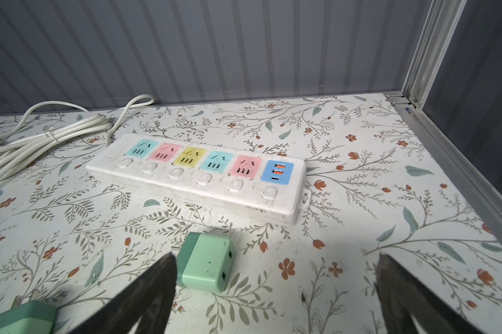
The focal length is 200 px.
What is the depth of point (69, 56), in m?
0.436
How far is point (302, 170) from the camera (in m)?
0.250
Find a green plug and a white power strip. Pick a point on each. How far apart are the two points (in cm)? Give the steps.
Green plug: pixel (206, 265), depth ≈ 17.8 cm
White power strip: pixel (199, 173), depth ≈ 25.6 cm
Gap in the image plane ≈ 7.7 cm
Depth gap = 25.6 - 17.8 = 7.8 cm
Distance = √(gap in the image plane² + depth gap²) = √(7.7² + 7.8²) = 11.0 cm
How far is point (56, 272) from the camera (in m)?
0.208
